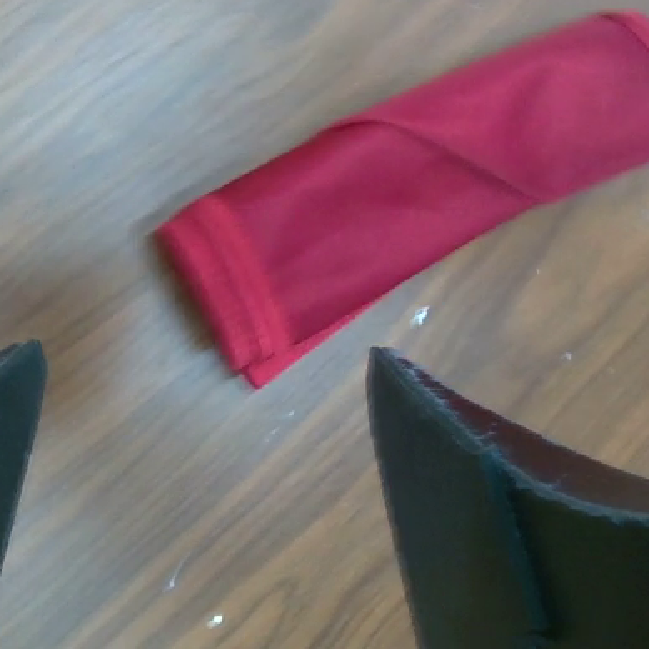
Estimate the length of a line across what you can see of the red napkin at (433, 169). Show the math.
Physical size ≈ 6.5 cm
Opposite edges: (394, 99), (471, 238)
Size in the image = √((471 − 394)² + (238 − 99)²) = 159 px
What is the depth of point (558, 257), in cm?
31.4
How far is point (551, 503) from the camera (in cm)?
6.7
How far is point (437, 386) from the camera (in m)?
0.118
